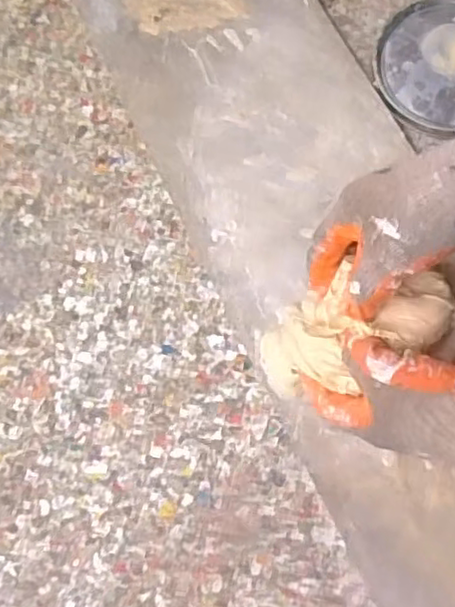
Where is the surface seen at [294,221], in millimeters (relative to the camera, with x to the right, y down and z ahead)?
(61, -75, 575)

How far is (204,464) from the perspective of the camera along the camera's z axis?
56.4 cm

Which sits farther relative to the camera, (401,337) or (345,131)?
(345,131)

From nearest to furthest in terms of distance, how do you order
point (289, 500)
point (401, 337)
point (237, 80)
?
1. point (401, 337)
2. point (289, 500)
3. point (237, 80)

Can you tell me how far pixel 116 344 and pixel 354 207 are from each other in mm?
284

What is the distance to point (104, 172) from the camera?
0.630 metres

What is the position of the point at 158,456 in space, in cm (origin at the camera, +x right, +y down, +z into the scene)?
(-5.2, 12.2, 57.2)

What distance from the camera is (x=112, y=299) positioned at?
60.5cm

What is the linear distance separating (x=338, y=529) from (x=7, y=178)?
0.430 m

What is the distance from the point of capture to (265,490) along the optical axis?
0.551 m

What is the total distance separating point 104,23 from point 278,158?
228mm

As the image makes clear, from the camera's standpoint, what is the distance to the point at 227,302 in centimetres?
57.5

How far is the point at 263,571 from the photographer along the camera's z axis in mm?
540

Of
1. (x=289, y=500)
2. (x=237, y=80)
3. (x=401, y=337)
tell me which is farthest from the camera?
(x=237, y=80)

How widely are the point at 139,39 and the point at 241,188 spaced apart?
19.0 centimetres

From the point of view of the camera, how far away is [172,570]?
0.553m

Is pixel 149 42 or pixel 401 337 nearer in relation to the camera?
pixel 401 337

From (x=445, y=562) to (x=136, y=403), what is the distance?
0.915 ft

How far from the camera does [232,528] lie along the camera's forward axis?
1.805 ft

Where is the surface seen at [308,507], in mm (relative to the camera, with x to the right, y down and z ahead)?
(69, 161, 542)

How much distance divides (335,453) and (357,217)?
225 millimetres

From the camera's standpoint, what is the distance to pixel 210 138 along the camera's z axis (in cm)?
60.4
